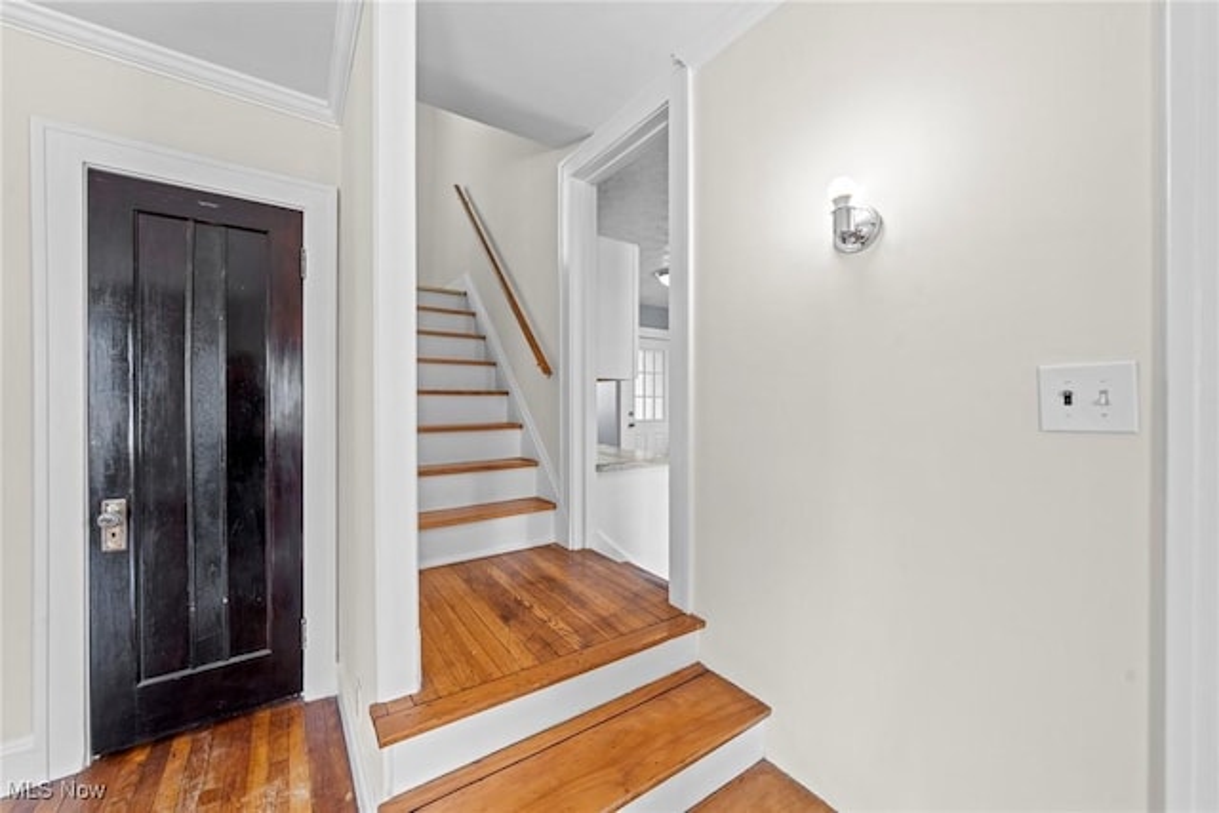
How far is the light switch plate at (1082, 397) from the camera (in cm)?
86.2
